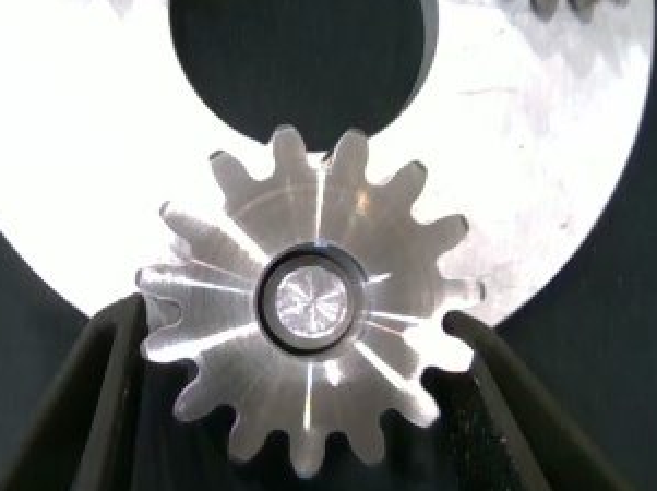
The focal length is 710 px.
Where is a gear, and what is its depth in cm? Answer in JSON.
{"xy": [308, 291], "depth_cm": 10.2}
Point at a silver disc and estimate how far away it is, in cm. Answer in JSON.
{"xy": [86, 132], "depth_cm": 13.2}
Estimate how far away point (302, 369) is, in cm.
10.2
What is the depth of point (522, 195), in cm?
13.5
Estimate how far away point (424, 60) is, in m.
0.14
